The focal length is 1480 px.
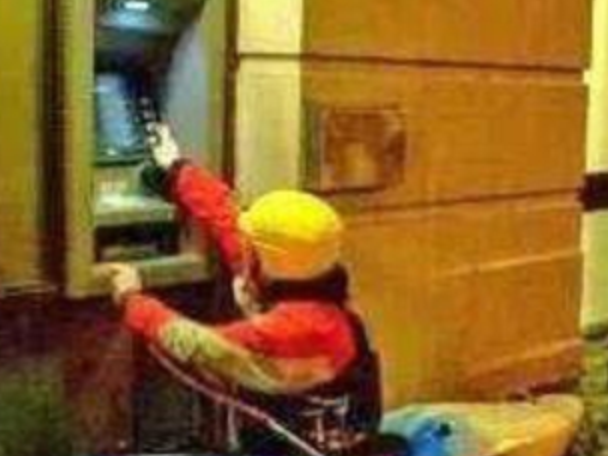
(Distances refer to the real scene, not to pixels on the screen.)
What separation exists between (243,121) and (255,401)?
136cm

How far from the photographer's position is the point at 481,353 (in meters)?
6.46

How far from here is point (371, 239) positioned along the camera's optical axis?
5734 millimetres

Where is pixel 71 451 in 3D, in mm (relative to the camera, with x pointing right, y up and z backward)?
(-787, -754, -5000)

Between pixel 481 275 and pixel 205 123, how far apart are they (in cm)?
172

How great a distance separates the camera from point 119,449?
5163 millimetres

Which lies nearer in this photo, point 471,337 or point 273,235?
point 273,235

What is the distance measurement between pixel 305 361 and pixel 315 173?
44.9 inches

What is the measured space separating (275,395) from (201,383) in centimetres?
23

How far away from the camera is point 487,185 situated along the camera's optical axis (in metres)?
6.43

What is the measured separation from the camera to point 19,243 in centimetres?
474

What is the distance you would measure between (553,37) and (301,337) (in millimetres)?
2976

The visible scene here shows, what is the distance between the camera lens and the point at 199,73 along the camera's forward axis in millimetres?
5208

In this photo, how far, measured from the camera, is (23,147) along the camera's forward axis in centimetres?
471

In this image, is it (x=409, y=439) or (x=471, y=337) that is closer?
(x=409, y=439)

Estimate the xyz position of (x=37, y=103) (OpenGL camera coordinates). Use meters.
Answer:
(-0.84, 0.39, -4.74)

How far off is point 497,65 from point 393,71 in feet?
2.76

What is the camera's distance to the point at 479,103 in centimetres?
635

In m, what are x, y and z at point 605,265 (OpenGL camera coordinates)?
(1.73, -0.21, -8.46)

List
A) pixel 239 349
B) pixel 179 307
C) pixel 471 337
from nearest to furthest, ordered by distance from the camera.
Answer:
pixel 239 349 → pixel 179 307 → pixel 471 337

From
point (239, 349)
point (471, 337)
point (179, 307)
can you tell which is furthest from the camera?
point (471, 337)

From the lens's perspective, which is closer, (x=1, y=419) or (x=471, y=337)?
(x=1, y=419)

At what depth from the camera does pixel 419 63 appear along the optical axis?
19.5 ft
